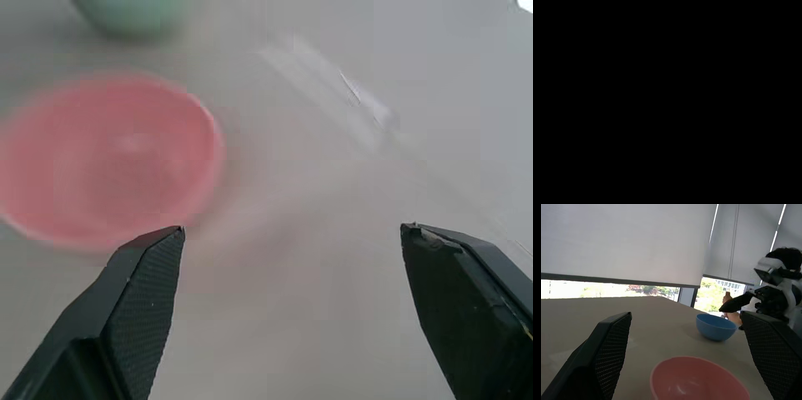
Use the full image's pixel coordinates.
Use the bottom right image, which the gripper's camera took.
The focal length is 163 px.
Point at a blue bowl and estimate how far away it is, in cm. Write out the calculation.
Position in the image: (715, 327)
Edges: (696, 323), (733, 333)
Size in pixels = sqrt((733 - 696)^2 + (333 - 323)^2) = 38 px
Real size ≈ 11.8 cm
Depth = focal length * real size / size in pixels = 163 * 11.8 / 38 = 50.6 cm
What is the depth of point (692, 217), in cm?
100.8
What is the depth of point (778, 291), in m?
0.289
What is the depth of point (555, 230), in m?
0.635
